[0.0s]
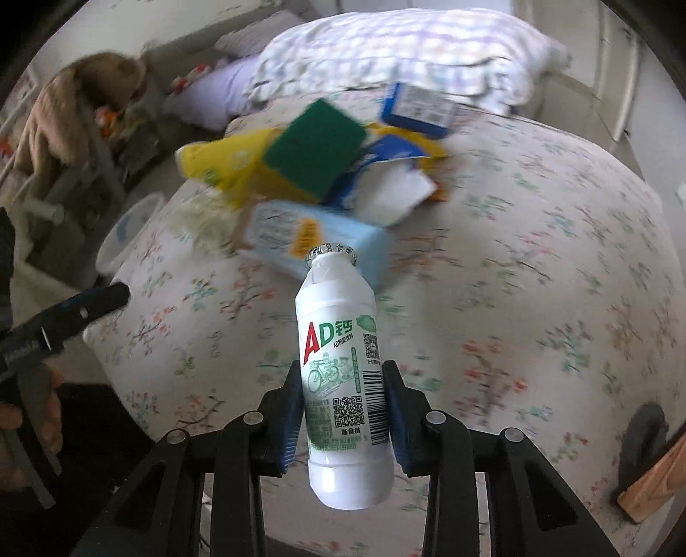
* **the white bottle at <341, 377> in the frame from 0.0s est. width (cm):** 3.1
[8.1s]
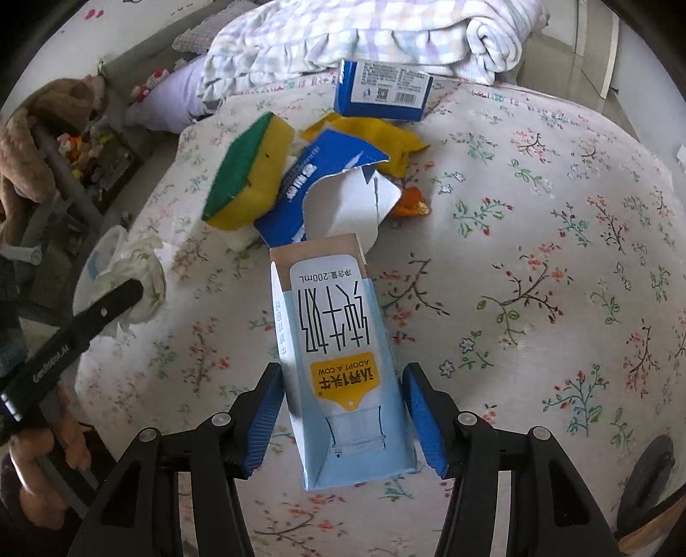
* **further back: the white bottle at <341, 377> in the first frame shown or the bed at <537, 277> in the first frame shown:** bed
